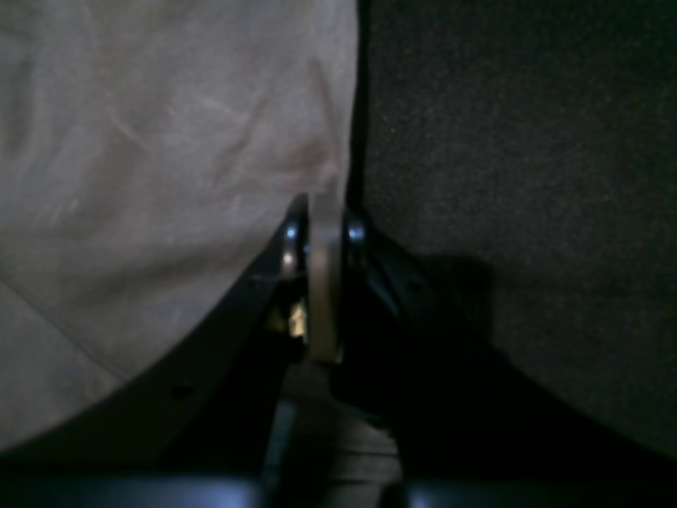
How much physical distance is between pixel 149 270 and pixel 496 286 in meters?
0.118

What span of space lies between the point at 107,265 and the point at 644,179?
179mm

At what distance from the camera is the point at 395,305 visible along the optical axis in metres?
0.081

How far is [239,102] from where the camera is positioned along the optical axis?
13.8 centimetres

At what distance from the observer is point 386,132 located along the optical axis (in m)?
0.129

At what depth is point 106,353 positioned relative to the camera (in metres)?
0.140

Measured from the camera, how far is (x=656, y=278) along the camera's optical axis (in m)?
0.118

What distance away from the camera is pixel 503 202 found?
124 mm

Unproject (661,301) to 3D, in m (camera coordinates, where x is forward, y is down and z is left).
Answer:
(0.118, 0.014, -0.098)

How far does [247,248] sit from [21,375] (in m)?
0.103

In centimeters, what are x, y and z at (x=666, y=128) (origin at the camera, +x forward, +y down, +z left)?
(11.7, -3.8, -9.9)

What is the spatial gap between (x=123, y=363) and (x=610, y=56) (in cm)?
19.1

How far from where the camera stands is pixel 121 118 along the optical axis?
14.5 cm

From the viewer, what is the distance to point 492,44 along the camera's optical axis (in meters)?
0.123

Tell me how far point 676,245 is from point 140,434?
0.481 ft

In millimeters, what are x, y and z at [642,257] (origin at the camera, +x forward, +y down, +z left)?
(118, 1, -93)

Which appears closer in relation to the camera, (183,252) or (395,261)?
(395,261)

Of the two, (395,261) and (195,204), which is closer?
(395,261)

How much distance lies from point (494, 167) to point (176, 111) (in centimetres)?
11.4

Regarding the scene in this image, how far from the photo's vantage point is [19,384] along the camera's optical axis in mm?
144
